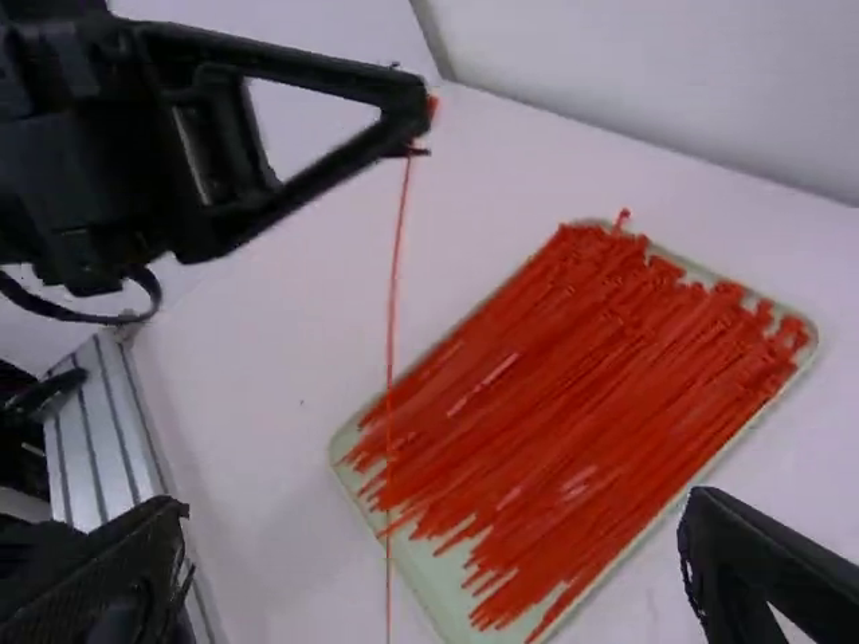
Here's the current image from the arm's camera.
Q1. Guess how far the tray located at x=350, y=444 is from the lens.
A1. about 518mm

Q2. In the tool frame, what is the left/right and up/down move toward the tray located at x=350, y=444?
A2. left by 81mm and down by 257mm

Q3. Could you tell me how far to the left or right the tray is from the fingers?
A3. left by 81mm

